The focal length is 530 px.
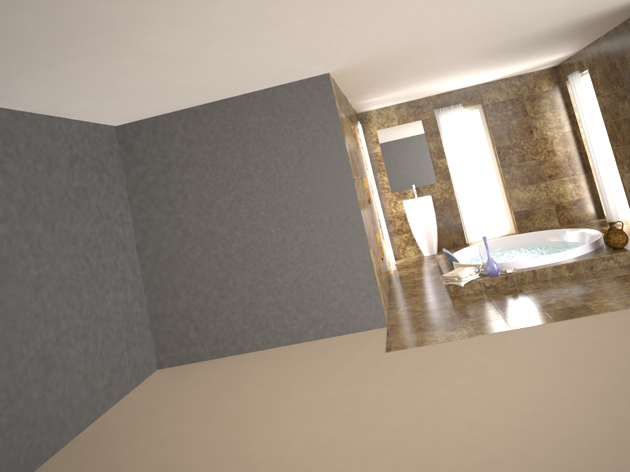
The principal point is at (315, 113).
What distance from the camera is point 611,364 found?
318 cm

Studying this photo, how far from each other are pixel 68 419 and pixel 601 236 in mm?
5456

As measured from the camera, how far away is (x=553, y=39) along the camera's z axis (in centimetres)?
627

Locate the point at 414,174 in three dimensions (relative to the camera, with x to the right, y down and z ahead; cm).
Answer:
(166, 100, 883)

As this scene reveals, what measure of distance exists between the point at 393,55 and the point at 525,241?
11.9ft

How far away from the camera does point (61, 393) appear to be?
154 inches

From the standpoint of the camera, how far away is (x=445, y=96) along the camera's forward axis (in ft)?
29.2

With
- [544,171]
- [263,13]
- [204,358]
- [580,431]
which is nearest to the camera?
[580,431]

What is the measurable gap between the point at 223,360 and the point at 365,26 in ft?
11.3

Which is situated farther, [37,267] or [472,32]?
[472,32]

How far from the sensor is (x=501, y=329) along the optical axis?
4217 mm

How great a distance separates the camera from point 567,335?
379 centimetres

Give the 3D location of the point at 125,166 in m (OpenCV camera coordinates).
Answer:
(-1.98, 0.55, 5.56)

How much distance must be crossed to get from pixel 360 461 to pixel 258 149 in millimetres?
3109

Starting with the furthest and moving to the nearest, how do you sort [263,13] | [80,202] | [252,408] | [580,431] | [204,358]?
[204,358], [80,202], [252,408], [263,13], [580,431]

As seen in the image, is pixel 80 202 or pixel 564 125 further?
pixel 564 125

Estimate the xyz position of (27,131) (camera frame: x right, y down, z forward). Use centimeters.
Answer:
(-229, 14, 422)

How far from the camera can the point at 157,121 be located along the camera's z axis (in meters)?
5.56

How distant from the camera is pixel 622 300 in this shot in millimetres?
4259

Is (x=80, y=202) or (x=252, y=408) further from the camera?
(x=80, y=202)

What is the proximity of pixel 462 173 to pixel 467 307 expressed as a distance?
12.8 ft

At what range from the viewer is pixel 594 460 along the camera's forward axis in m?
2.30

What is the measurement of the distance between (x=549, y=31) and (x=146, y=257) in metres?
4.85
